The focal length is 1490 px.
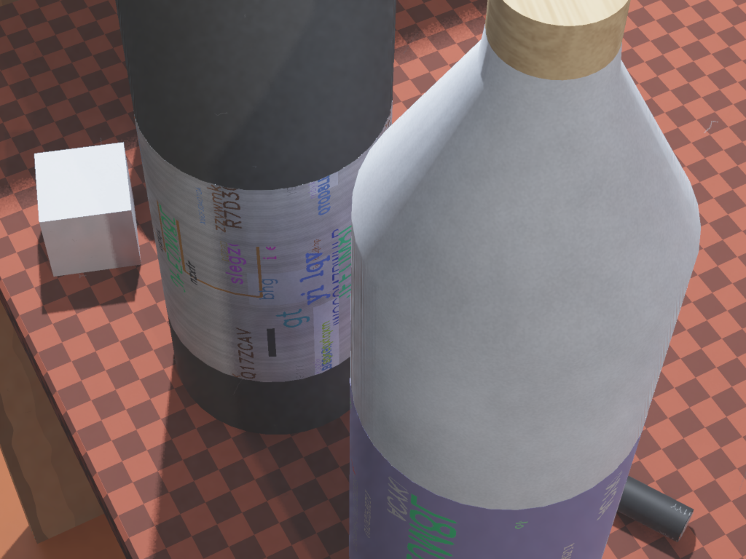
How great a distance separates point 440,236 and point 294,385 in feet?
0.787

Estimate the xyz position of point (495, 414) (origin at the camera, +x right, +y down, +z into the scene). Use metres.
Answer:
(0.031, 0.034, 0.373)

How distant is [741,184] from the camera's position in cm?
68.7

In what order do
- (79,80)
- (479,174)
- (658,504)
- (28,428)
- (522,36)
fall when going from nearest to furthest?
1. (522,36)
2. (479,174)
3. (658,504)
4. (79,80)
5. (28,428)

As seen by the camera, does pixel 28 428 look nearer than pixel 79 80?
No

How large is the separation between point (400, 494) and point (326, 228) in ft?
0.367

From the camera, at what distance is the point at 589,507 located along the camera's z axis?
1.405 ft

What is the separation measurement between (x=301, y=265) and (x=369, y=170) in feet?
0.476

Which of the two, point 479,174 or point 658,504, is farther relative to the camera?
point 658,504

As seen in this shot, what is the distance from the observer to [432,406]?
381 millimetres

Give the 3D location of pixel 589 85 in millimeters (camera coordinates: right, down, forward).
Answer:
(47, -42, 321)

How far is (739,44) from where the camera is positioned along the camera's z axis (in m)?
0.741

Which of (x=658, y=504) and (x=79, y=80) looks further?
(x=79, y=80)

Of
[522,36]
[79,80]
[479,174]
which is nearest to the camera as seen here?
[522,36]

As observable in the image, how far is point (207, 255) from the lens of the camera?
0.514 metres

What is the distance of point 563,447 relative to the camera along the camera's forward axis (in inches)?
15.29

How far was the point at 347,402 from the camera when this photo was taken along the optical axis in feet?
1.987

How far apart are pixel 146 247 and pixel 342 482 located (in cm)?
14.6

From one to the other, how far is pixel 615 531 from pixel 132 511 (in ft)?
0.618

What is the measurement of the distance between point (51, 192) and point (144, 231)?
5.2 cm

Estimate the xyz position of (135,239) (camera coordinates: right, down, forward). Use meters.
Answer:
(-0.102, -0.017, 0.640)

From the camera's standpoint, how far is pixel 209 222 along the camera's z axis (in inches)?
19.61

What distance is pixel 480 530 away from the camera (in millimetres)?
424
